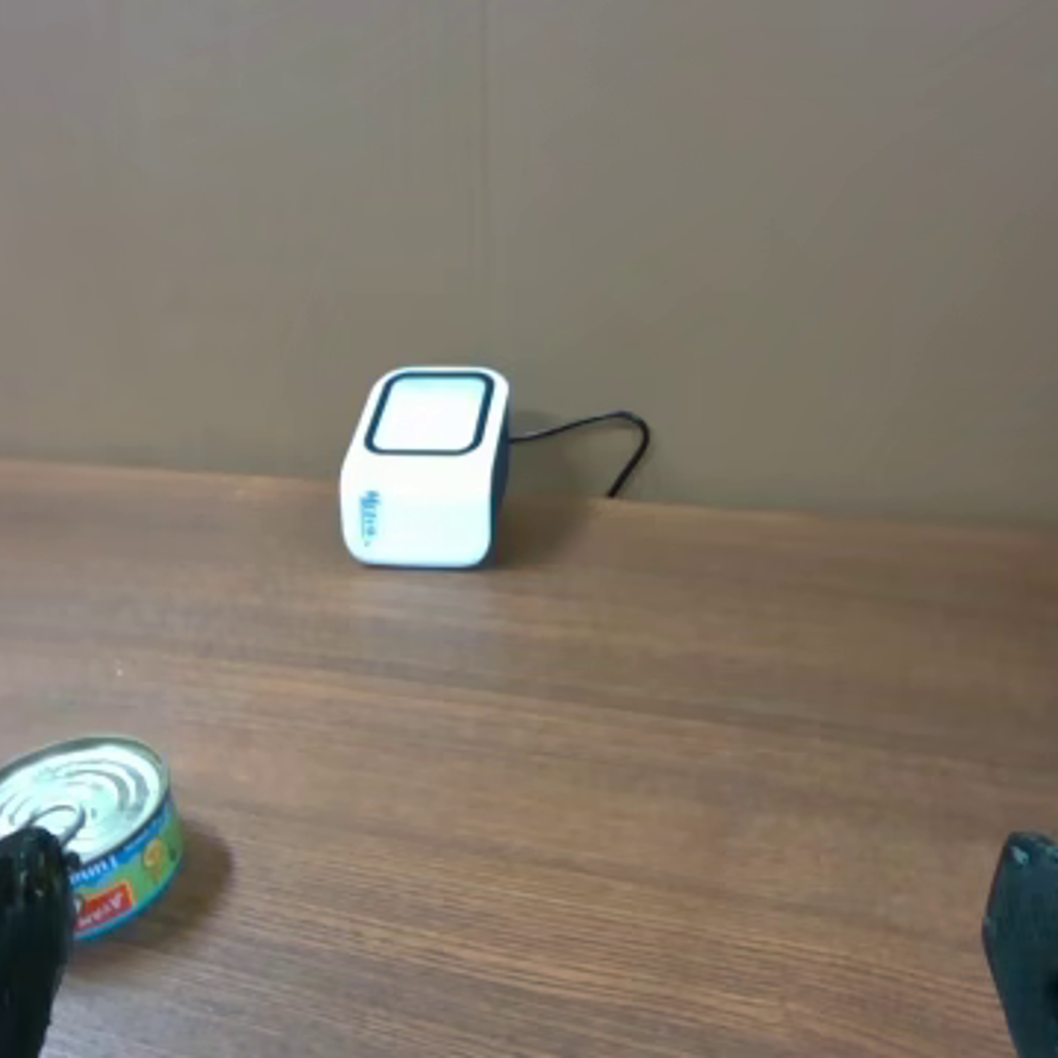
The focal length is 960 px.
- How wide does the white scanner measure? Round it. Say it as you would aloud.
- ten centimetres
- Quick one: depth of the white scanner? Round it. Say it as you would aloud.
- fifty-five centimetres
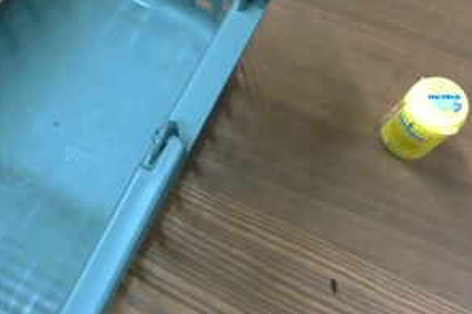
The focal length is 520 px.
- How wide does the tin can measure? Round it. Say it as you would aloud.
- five centimetres
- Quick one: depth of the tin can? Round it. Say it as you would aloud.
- forty-eight centimetres
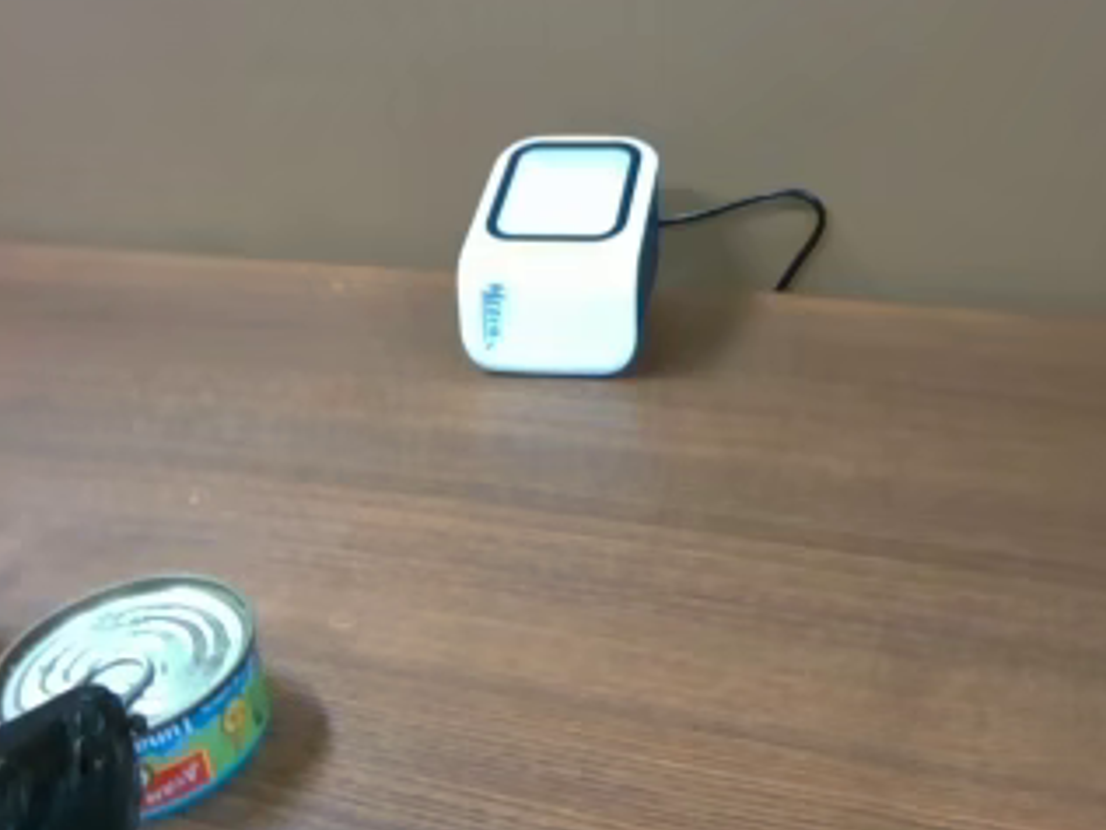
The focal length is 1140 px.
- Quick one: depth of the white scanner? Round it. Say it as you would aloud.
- fifty-five centimetres
